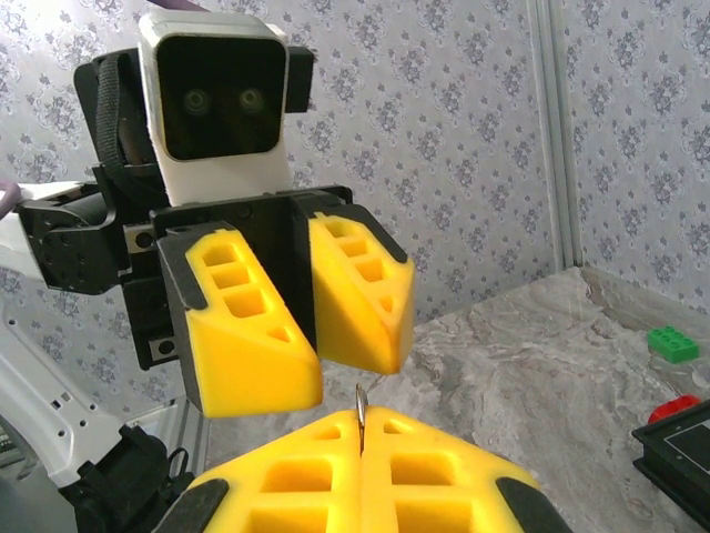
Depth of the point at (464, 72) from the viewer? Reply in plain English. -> The camera is separated from the point at (464, 72) by 72.5 centimetres.
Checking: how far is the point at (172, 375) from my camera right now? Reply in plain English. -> In camera coordinates, the point at (172, 375) has a depth of 75.4 centimetres.
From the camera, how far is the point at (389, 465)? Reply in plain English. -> The distance between the lens and the point at (389, 465) is 6.9 centimetres.
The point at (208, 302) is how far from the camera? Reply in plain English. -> The camera is separated from the point at (208, 302) by 11.5 centimetres.
